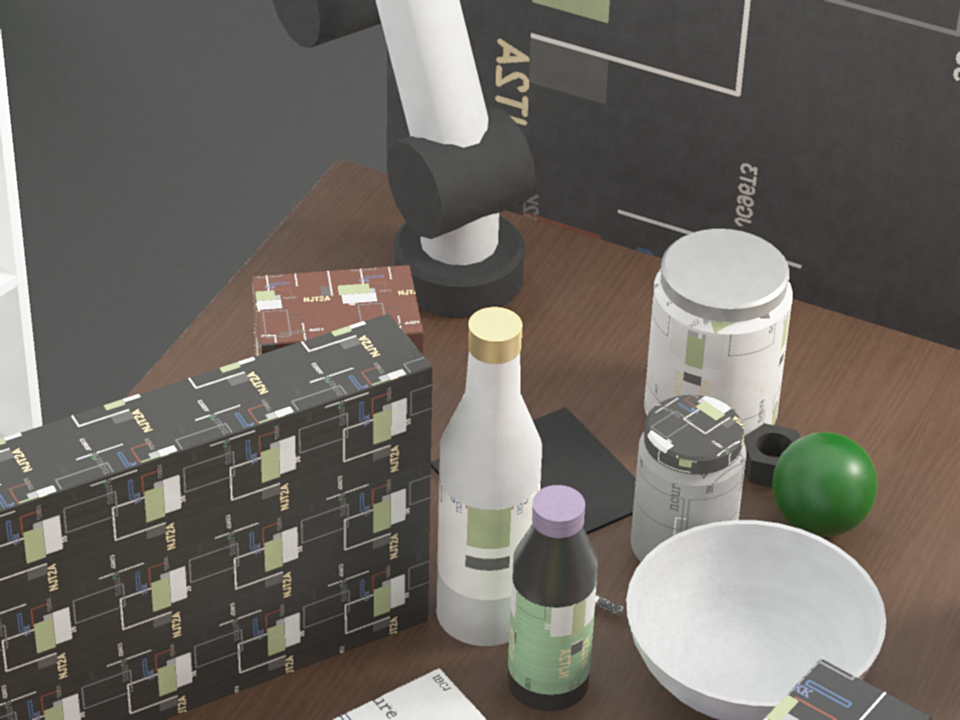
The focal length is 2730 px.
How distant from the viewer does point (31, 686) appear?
154.4 centimetres

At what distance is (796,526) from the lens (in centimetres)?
173.3

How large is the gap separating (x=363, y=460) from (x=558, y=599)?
0.138 m

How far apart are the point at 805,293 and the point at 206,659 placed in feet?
2.147

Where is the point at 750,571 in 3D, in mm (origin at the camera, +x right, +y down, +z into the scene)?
(168, 131, 1690)

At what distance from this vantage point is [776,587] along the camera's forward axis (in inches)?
66.44

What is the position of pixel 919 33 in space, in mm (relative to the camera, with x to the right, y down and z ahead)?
(304, -226, 1883)

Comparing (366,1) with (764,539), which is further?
(366,1)

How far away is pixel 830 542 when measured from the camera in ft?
5.734

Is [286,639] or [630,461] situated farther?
[630,461]

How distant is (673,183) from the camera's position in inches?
80.98

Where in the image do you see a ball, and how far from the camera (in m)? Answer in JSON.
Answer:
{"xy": [825, 484], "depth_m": 1.707}

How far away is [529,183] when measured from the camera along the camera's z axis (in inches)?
73.82

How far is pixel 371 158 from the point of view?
10.285 feet

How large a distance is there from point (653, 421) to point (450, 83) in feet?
1.005

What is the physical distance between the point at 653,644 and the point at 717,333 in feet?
0.706

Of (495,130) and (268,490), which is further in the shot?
(495,130)

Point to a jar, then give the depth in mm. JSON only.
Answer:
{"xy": [720, 324], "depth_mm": 1738}

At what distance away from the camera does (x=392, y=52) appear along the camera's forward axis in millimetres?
1846
